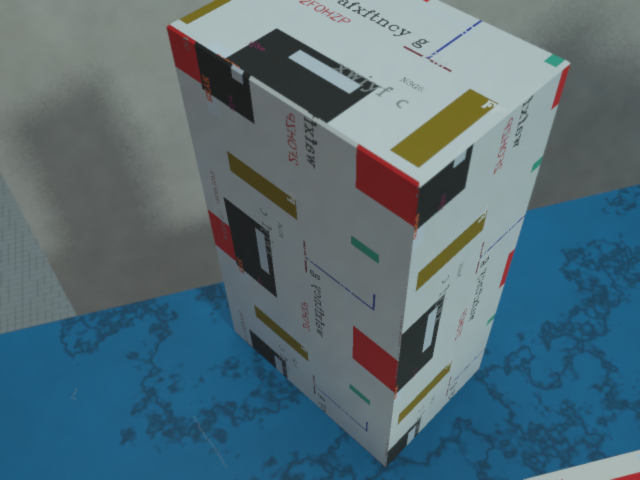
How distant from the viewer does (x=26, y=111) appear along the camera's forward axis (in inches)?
21.44

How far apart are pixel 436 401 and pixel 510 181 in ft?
0.384

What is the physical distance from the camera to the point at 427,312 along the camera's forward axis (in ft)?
0.690

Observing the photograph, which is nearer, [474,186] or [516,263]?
[474,186]

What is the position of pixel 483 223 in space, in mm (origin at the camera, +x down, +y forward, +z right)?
(-5, 203, 48)

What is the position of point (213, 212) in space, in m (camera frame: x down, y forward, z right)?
(-0.010, 0.257, -0.039)

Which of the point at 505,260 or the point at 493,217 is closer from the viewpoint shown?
the point at 493,217

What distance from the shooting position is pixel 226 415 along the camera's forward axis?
0.299 m

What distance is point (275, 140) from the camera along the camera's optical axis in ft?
0.629

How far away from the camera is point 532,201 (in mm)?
816

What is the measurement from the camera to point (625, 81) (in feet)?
2.311

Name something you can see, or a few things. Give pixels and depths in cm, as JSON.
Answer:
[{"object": "box", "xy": [365, 190], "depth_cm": 17.3}]

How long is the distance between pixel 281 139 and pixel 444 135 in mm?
46

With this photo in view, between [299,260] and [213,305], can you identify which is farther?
[213,305]

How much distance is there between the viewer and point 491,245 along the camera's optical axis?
0.221 meters

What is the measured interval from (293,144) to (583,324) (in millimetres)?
199

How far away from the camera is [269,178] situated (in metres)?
0.208

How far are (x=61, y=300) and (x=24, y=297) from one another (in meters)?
0.076
